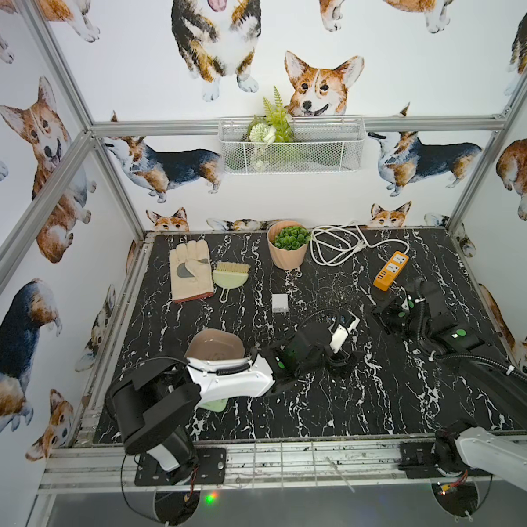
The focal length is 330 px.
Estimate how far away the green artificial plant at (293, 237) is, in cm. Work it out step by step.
Real span ≈ 11.1 cm
Endpoints: (276, 237), (310, 237)
Span in the image = 310 - 276 = 34 px
Depth = focal length * real span / span in the image = 330 * 11.1 / 34 = 107.7 cm
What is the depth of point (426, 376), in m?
0.889
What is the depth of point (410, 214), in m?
1.233
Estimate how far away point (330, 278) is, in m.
1.102
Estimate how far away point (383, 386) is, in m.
0.871
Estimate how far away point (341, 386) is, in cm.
87.2
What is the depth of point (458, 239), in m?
1.258
